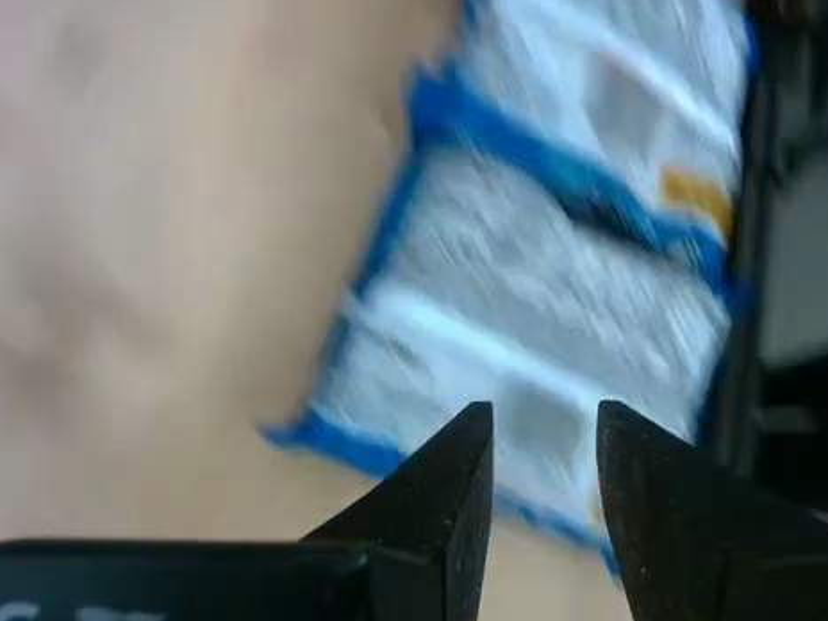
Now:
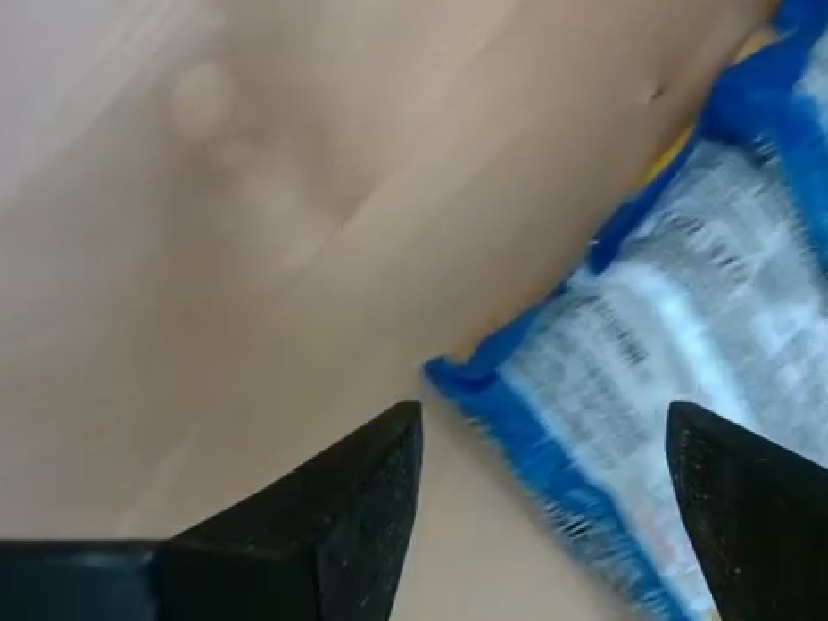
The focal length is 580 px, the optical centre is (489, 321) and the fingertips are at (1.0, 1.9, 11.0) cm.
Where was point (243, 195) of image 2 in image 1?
[76, 374]
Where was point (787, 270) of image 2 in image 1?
[523, 226]
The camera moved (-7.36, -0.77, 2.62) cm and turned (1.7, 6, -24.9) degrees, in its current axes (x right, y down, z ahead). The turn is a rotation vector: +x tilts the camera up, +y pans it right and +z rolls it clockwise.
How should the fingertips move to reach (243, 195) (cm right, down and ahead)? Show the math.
In image 1: (76, 374)
Lens distortion: small
Corrected for the turn = (76, 374) rotated by (-1.7, -6, 24.9) degrees = (-7, 188)
Disparity in x = -7 - 243 = -250 px
Pixels from centre = -7 - 489 = -496 px
Depth = (focal length * move right - pixels from centre * move ahead) / disparity = (580 * (-7.36) - (-496) * 2.62) / (-250) = (-4268.8 - (-1299.52)) / (-250) = -2969.28 / (-250) = 11.9 cm
Right of the camera = (x - centre x) * depth / focal length = (243 - 489) * 11.9 / 580 = -5.0 cm
Down from the camera = (y - centre y) * depth / focal length = (195 - 321) * 11.9 / 580 = -2.6 cm
Offset = (right, down, depth) - fingertips = (-5.0, -2.6, 11.9) - (1.0, 1.9, 11.0) = (-6.0, -4.5, 0.9) cm
Would closing now pinch that exact spot? no
